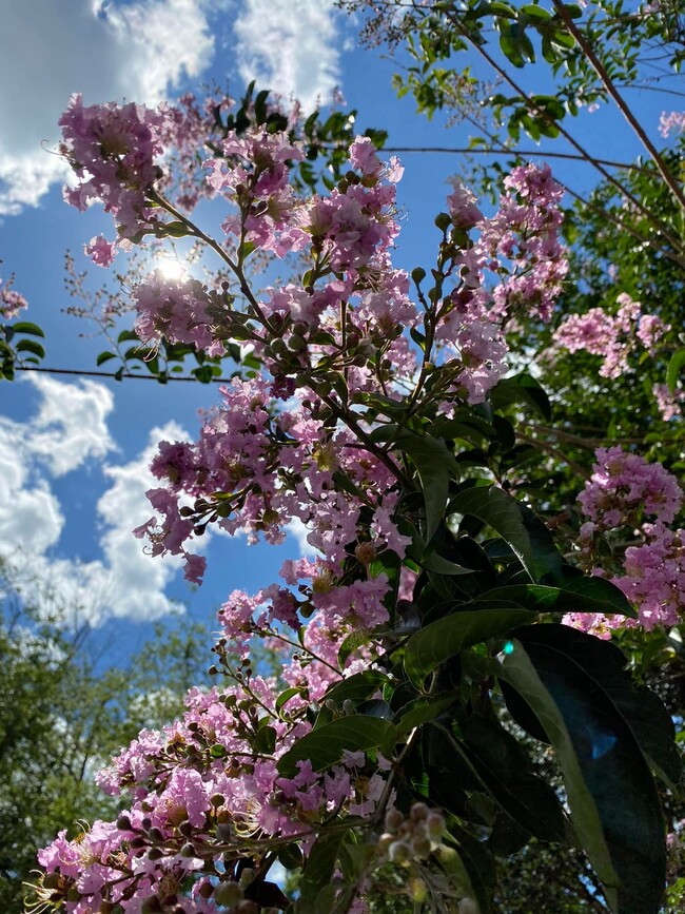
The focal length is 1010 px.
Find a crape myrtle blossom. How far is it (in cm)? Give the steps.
Pixel: (114, 158)
Edges: (100, 104), (133, 237)
Apparent span = √((133 - 100)² + (237 - 104)²) = 137 px
Real span ≈ 6.5 cm
Distance from the camera = focal length × real span / apparent span = 1010 × 6.5 / 137 = 47.9 cm
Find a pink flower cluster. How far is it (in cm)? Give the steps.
Pixel: (271, 480)
Edges: (153, 467), (395, 492)
Apparent span = √((395 - 153)² + (492 - 467)²) = 243 px
Real span ≈ 12.7 cm
Distance from the camera = focal length × real span / apparent span = 1010 × 12.7 / 243 = 52.8 cm
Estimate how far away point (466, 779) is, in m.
0.458
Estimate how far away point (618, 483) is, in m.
0.627
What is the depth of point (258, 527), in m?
0.553
